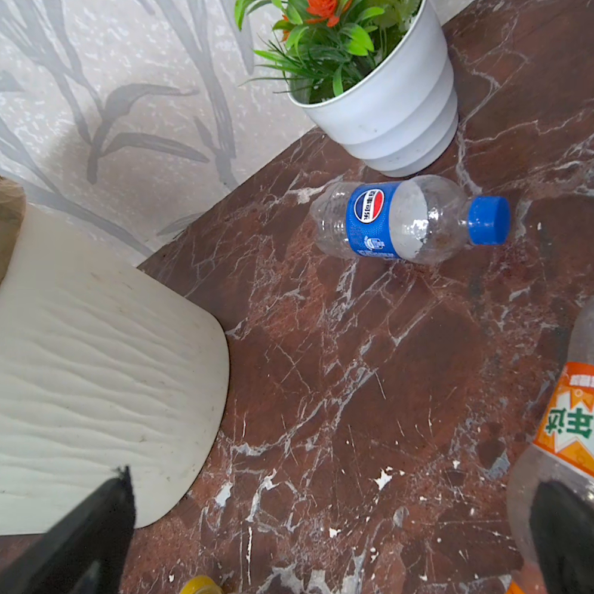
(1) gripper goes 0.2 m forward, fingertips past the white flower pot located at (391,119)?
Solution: No.
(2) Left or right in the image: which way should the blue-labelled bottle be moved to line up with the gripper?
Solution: left
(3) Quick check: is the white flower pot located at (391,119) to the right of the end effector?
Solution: Yes.
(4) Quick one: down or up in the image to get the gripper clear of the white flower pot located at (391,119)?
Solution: down
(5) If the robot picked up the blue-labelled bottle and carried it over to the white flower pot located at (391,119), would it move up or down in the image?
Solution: up
